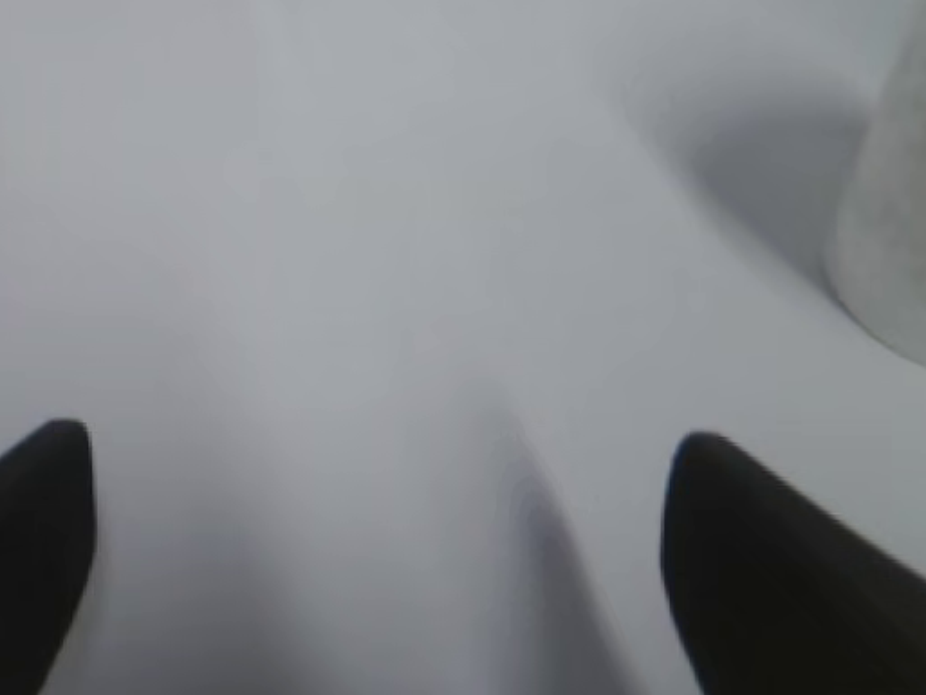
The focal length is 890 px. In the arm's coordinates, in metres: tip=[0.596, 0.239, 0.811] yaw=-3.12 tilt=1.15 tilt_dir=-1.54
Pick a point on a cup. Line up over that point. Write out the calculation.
Cup: pixel (905, 237)
Going straight down, the gripper lands at: (389, 599)
Gap right in the image ≈ 0.098 m
Gap up in the image ≈ 0.059 m
Image right, in the arm's axes = (cos(yaw), sin(yaw)) = (cos(-3.12), sin(-3.12)) = (-1.000, -0.022)
Image up, in the arm's axes = (-sin(yaw), cos(yaw)) = (0.022, -1.000)
Move = gap right × image right + gap up × image up = 0.098 × (-1.000, -0.022) + 0.059 × (0.022, -1.000) = (-0.097, -0.061) m
New position = tip + move = (0.596, 0.239) + (-0.097, -0.061) = (0.499, 0.178) m
Distance to move = √((-0.097)² + (-0.061)²) = 0.115 m
Already lined up (within 0.02 m)? 0.115 ≥ 0.02, so no
